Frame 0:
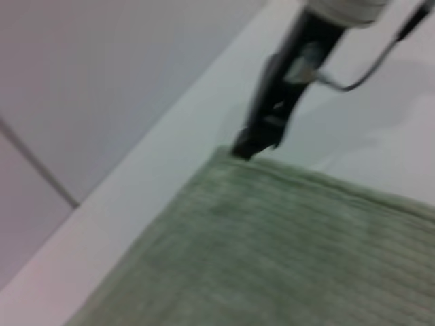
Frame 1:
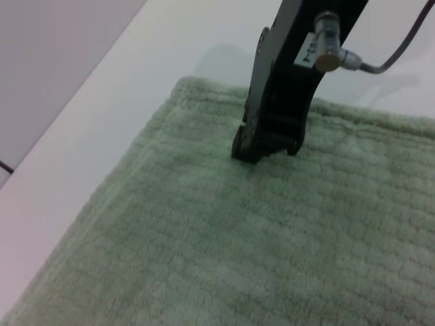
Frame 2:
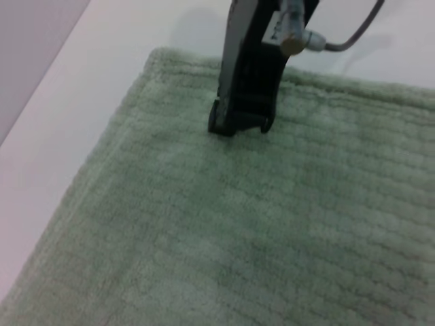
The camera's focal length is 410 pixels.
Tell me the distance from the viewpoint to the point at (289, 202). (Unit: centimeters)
24.1 centimeters.
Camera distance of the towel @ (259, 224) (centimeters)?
24.2 centimeters.
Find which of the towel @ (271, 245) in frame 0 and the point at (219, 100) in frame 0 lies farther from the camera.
The point at (219, 100) in frame 0.
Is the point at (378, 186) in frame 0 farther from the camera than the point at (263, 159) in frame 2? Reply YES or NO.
YES.
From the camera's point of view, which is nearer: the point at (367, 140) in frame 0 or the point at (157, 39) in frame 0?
The point at (367, 140) in frame 0.
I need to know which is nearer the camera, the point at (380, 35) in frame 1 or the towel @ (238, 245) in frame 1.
The towel @ (238, 245) in frame 1.
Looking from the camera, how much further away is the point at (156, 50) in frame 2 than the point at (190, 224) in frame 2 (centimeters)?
8.0 centimeters.
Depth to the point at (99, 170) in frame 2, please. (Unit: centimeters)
30.8 centimeters.
